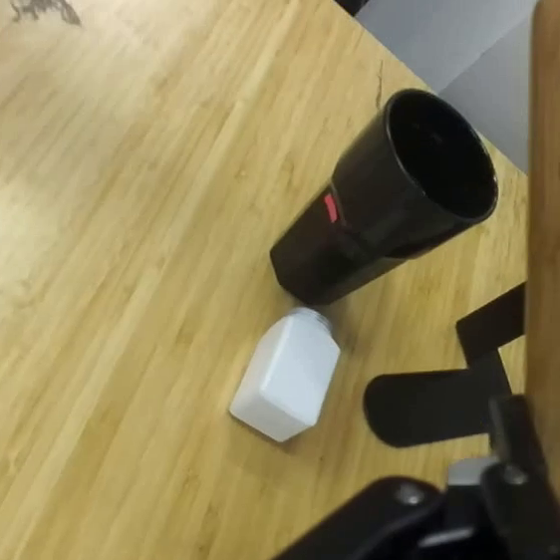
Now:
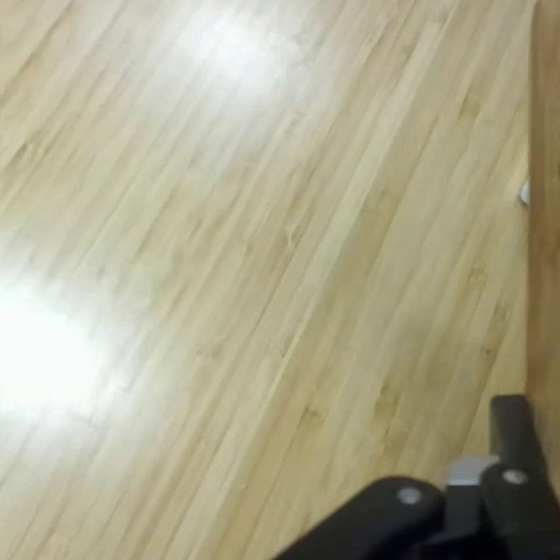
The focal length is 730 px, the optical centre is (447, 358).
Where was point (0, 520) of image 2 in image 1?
out of view
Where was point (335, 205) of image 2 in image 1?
[53, 432]
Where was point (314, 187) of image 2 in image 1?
[33, 418]
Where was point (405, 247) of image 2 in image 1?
[120, 464]
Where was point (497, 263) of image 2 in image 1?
[207, 470]
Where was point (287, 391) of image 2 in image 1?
out of view
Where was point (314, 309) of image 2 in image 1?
[30, 530]
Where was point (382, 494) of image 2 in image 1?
on the gripper
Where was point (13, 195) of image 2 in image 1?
out of view
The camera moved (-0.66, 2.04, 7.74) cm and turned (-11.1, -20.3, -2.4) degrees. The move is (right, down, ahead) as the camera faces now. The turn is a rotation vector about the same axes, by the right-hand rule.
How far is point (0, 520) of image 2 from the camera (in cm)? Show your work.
Match in image 1: out of view, so can't triangulate
Estimated depth ≈ 22.1 cm
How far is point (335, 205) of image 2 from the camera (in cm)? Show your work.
Match in image 1: (53, 432)
Lens distortion: small
Corrected for the turn = (53, 432) rotated by (11.1, 20.3, 2.4) degrees = (344, 279)
Parallax in y = 279 - 205 = 74 px
Pixels from centre = 279 - 358 = -79 px
Depth = (focal length · move down - pixels from centre · move ahead) / parallax = (730 · 2.04 - (-79) · 7.74) / 74 = (1489.2 - (-611.46)) / 74 = 2100.66 / 74 = 28.4 cm
